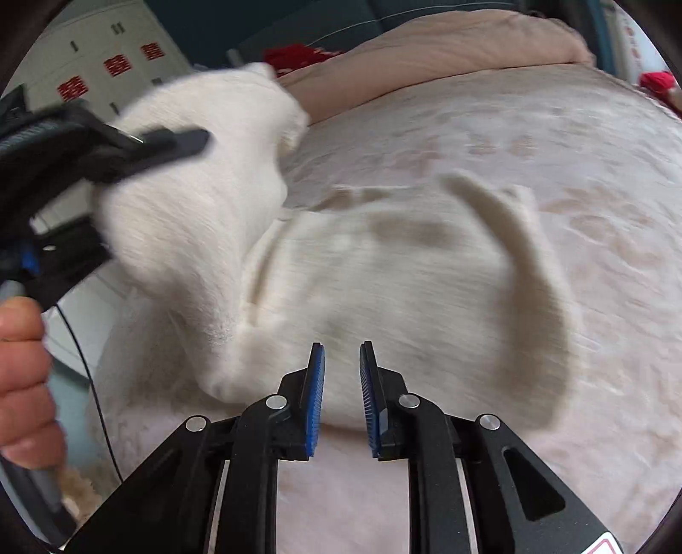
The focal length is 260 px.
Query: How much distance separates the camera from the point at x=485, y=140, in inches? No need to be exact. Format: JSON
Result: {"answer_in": 12}
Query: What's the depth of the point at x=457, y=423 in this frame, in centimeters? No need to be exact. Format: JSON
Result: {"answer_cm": 7}
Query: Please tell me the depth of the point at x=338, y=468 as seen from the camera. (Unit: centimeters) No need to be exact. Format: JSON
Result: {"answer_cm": 15}
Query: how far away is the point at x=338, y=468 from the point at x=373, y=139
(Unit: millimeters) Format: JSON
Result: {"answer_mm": 510}
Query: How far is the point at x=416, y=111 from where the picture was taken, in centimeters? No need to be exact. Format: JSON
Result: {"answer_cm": 47}
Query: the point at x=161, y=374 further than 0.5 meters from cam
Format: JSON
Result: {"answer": false}
